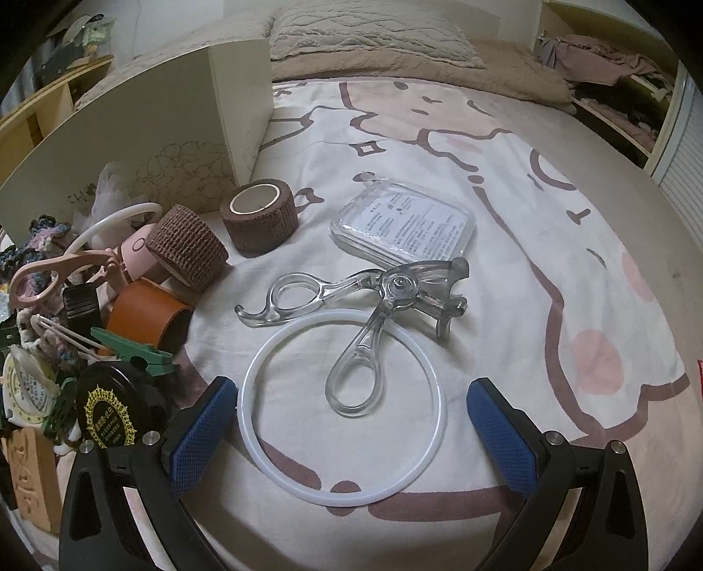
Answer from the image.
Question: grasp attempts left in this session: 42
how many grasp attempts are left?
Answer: 42 grasp attempts

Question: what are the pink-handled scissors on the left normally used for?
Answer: Cutting things

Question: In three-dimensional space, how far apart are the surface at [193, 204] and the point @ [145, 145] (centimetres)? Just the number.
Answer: 5.8

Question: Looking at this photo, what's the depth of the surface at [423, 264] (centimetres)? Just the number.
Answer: 11.8

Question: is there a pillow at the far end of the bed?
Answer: Yes, there is.

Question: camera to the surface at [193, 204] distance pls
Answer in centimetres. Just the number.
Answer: 15.5

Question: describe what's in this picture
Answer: A gripper hovers over a bed where a white ring, a clear scissor-handled tool, brown wrap rolls, a clear plastic case and a pile of small items are lying.

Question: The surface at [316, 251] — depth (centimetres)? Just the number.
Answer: 13.8

